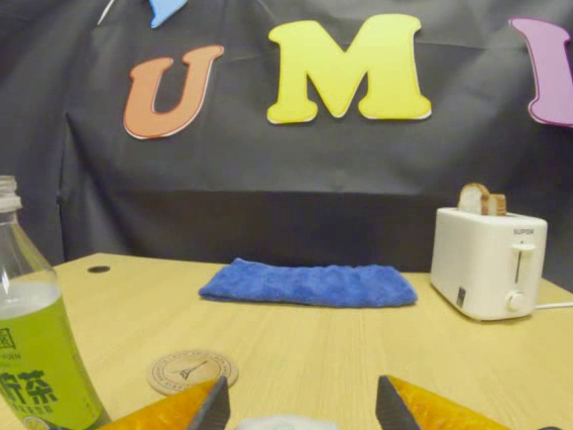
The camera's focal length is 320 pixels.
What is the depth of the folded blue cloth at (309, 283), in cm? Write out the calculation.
True size: about 34.8 cm
Edge pixels: (210, 279), (413, 289)
Size in the image = sqrt((413 - 210)^2 + (289 - 279)^2) = 203 px
Depth = focal length * true size / size in the image = 320 * 34.8 / 203 = 54.9 cm
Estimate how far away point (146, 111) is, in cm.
73.2
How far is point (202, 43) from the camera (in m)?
0.689
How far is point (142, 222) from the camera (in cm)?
76.4
